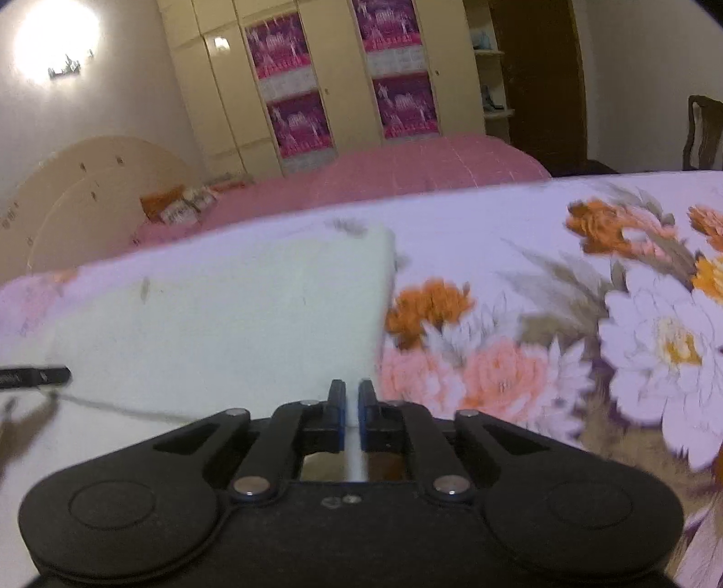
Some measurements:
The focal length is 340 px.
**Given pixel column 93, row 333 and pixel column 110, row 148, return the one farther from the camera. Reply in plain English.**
Farther: pixel column 110, row 148

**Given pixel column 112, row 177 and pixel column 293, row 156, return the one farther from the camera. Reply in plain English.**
Farther: pixel column 293, row 156

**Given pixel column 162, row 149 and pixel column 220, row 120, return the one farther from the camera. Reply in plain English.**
Farther: pixel column 220, row 120

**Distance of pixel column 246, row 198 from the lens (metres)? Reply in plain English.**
Somewhere near 1.71 meters.

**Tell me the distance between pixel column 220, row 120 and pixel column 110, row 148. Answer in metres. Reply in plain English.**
Around 1.04 meters, point to point.

